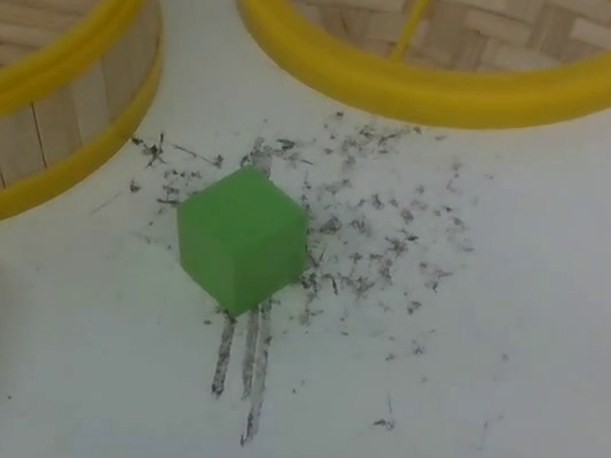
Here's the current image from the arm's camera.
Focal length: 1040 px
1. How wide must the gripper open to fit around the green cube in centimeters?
4.9
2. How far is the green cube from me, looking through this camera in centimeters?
36.6
